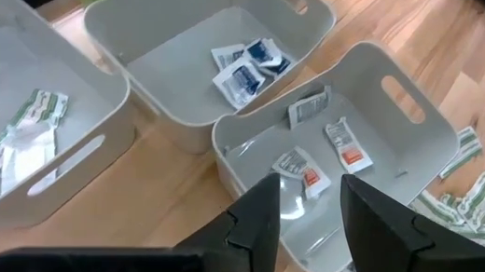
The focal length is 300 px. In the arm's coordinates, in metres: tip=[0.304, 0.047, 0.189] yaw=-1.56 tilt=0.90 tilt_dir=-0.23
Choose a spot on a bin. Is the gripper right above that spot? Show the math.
Bin: pixel (412, 149)
Spot straight below the gripper: (233, 259)
Offset right in the image ≈ 0.172 m
Offset up in the image ≈ 0.111 m
Image right, in the arm's axes = (cos(yaw), sin(yaw)) = (cos(-1.56), sin(-1.56)) = (0.011, -1.000)
Image up, in the arm's axes = (-sin(yaw), cos(yaw)) = (1.000, 0.011)
Move = offset right · image right + offset up · image up = 0.172 · (0.011, -1.000) + 0.111 · (1.000, 0.011) = (0.113, -0.171) m
New position = tip + move = (0.304, 0.047) + (0.113, -0.171) = (0.417, -0.124) m
Distance to move = √(0.113² + (-0.171)²) = 0.205 m
Lined up (within 0.02 m)? 0.205 ≥ 0.02, so no
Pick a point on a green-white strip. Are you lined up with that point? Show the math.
Green-white strip: pixel (470, 145)
Spot straight below the gripper: (233, 259)
Offset right in the image ≈ 0.284 m
Offset up in the image ≈ 0.144 m
Image right, in the arm's axes = (cos(yaw), sin(yaw)) = (cos(-1.56), sin(-1.56)) = (0.011, -1.000)
Image up, in the arm's axes = (-sin(yaw), cos(yaw)) = (1.000, 0.011)
Move = offset right · image right + offset up · image up = 0.284 · (0.011, -1.000) + 0.144 · (1.000, 0.011) = (0.147, -0.282) m
New position = tip + move = (0.304, 0.047) + (0.147, -0.282) = (0.451, -0.235) m
Distance to move = √(0.147² + (-0.282)²) = 0.318 m
Lined up (within 0.02 m)? 0.318 ≥ 0.02, so no
